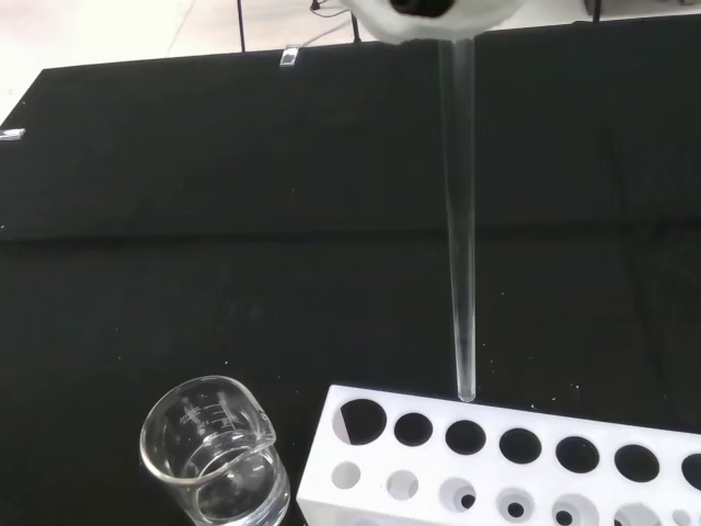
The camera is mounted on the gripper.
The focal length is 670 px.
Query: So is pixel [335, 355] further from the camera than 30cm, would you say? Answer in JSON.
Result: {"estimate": true}
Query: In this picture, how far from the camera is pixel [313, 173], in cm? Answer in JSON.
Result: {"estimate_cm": 67.6}
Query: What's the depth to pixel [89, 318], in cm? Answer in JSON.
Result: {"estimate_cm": 58.4}
